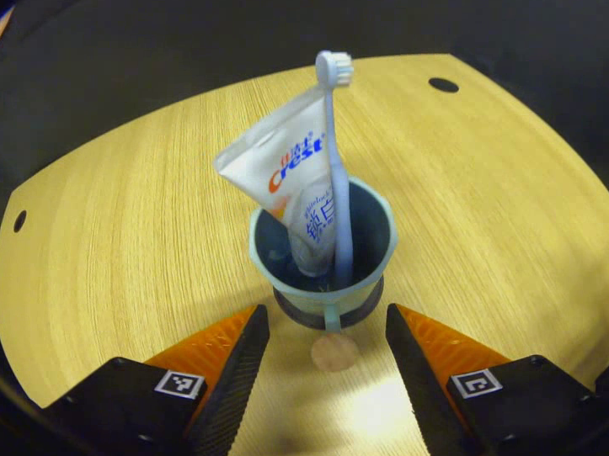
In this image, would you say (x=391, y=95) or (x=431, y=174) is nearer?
(x=431, y=174)

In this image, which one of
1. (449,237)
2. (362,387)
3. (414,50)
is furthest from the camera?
(414,50)

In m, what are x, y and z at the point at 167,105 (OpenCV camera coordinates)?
(-0.264, -0.252, 0.409)

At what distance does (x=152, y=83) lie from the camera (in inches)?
13.89

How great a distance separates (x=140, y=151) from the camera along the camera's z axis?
349mm

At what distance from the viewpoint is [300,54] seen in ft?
1.265

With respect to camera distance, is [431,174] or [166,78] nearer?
[431,174]

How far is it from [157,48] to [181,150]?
0.217 metres

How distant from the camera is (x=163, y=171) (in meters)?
0.316

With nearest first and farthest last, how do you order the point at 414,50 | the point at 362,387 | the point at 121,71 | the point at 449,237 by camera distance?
the point at 362,387 < the point at 449,237 < the point at 121,71 < the point at 414,50

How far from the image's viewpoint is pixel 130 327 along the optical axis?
0.218 metres

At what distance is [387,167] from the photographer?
27.6 cm

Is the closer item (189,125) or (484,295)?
(484,295)

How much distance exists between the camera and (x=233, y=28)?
303mm

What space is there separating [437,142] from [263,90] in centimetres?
28.8

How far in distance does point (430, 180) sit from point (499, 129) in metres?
0.186

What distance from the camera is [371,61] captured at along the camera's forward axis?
40.8cm

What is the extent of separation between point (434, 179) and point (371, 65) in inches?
12.39

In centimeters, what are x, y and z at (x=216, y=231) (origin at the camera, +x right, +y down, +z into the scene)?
(-8.8, 0.5, 26.2)

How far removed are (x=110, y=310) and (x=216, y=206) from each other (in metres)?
0.185

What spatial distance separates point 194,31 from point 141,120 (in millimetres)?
210

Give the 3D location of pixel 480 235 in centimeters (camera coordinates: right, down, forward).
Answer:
(17.3, 1.1, 22.6)

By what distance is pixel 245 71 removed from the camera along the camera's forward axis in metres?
0.397
